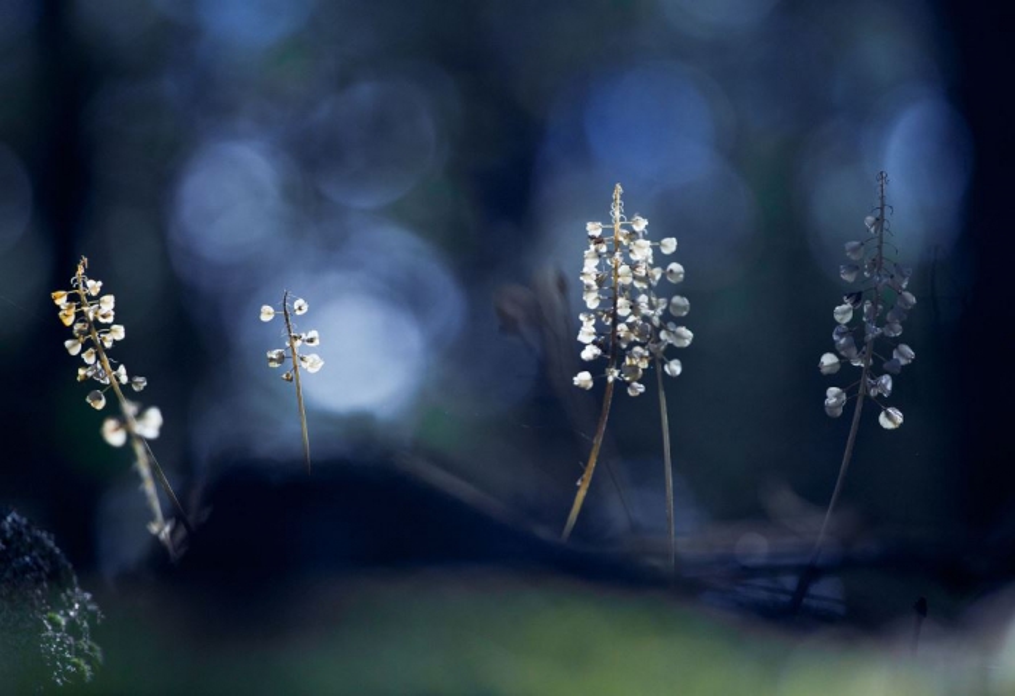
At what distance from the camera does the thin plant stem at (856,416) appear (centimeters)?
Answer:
~34.7 centimeters.
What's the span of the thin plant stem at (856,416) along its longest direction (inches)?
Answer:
~5.1 inches.
